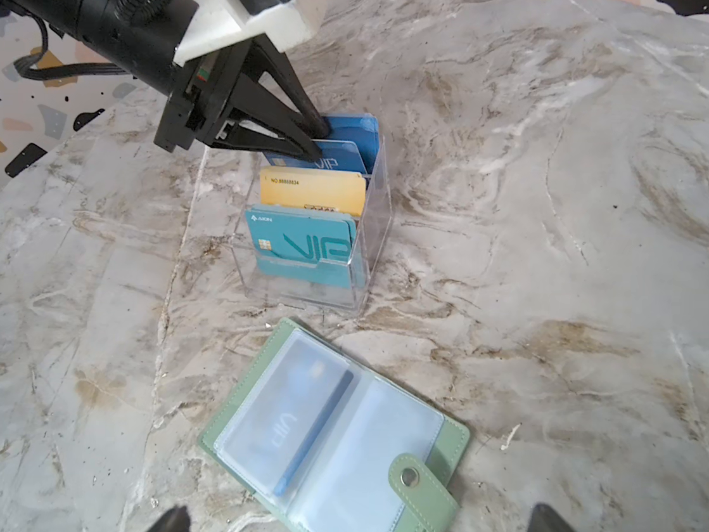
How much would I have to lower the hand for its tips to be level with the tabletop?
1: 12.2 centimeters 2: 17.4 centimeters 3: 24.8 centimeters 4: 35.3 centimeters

2

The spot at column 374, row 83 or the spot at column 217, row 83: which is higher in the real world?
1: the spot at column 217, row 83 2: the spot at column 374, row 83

1

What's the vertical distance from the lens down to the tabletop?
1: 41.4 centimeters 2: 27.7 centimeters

2

